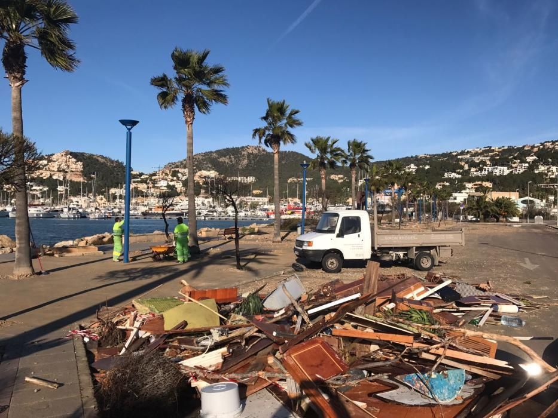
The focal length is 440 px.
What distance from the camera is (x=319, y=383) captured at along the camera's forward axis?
5.25 metres

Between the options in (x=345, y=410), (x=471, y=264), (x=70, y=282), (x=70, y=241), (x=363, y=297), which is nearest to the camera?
(x=345, y=410)

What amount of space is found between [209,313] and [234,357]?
1.51m

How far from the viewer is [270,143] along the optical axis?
2769 centimetres

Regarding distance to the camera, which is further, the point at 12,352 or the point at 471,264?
the point at 471,264

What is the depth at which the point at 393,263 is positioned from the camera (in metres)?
17.6

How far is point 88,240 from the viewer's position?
28.0 metres

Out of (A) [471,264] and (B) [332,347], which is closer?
(B) [332,347]

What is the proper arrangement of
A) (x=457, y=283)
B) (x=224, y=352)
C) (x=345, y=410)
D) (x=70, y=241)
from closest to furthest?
(x=345, y=410) < (x=224, y=352) < (x=457, y=283) < (x=70, y=241)

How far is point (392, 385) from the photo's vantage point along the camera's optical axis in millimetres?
5258

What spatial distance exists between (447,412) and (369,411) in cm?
86

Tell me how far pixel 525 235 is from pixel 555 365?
115 ft

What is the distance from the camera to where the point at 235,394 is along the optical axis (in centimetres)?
451

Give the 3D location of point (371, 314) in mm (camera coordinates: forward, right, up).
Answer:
(7184, 1520, -1752)

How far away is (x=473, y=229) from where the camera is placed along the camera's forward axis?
152 ft

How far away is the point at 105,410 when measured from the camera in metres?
4.64

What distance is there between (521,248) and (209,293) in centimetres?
2226

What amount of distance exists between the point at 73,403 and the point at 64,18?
1193 centimetres

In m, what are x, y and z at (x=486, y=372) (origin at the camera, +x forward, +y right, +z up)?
(5.55, 2.65, -2.09)

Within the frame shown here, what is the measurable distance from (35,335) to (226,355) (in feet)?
11.5

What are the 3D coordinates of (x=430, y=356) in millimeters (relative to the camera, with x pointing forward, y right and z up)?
(5832, 2027, -1983)

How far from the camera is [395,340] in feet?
19.8

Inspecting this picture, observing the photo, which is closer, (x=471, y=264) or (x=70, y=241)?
(x=471, y=264)
